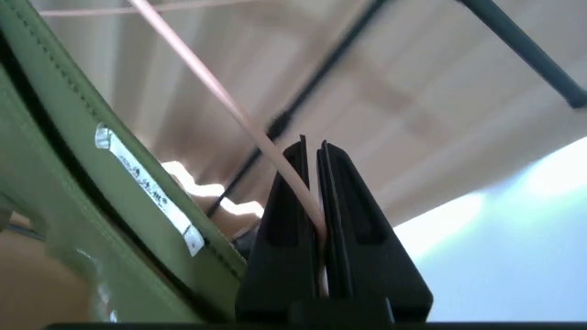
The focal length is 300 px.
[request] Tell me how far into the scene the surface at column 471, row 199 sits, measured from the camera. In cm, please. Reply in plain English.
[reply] The distance from the camera to the surface at column 471, row 199 is 86.8 cm.
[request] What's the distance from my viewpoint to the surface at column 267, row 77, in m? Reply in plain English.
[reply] The surface at column 267, row 77 has a depth from the camera of 0.840 m.
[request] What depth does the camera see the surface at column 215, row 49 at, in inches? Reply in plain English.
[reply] From where the picture was taken, the surface at column 215, row 49 is about 30.9 in away.
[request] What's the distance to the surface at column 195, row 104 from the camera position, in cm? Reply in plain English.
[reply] In camera coordinates, the surface at column 195, row 104 has a depth of 93.6 cm.
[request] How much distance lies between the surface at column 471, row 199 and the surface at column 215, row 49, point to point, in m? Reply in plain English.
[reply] The real-world distance between the surface at column 471, row 199 and the surface at column 215, row 49 is approximately 0.839 m.
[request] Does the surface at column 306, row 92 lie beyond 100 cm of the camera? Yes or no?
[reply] No
